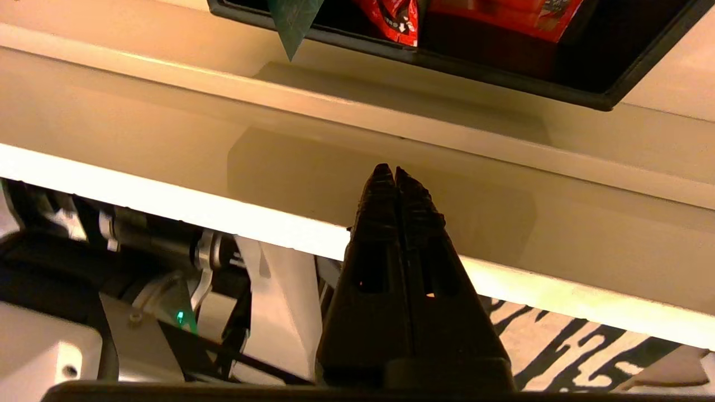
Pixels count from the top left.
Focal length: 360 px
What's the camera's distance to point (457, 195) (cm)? 15.3
